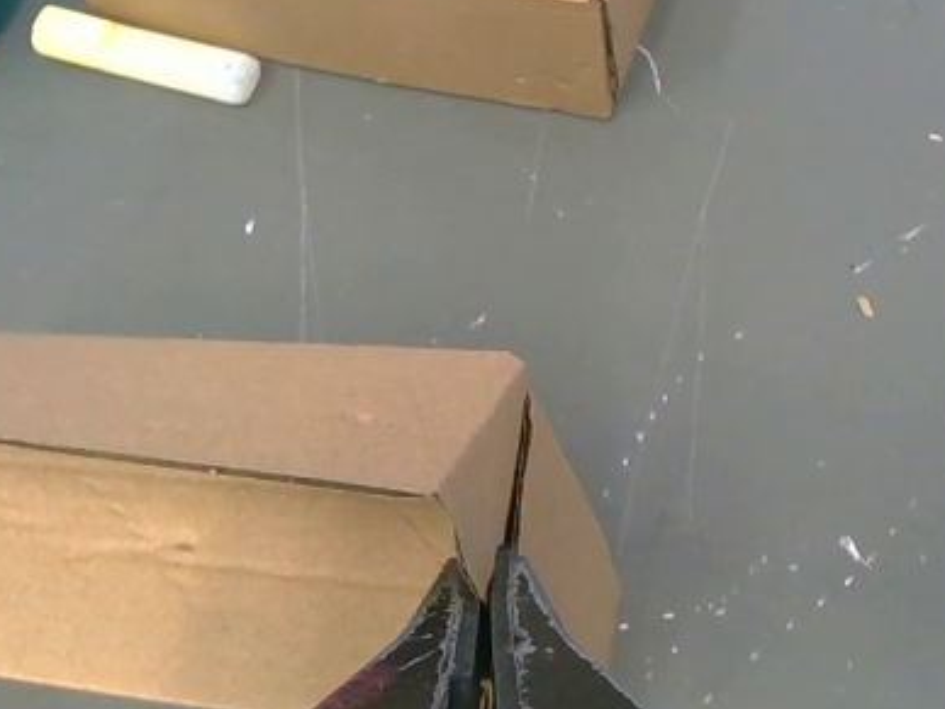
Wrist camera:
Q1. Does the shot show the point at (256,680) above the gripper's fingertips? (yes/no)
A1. No

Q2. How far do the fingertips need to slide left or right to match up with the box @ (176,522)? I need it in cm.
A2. left: 5.5

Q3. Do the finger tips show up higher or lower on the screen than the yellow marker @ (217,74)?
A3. Lower

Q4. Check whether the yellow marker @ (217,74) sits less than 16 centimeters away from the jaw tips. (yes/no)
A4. No

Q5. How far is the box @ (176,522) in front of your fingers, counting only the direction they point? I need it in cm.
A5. 1.6

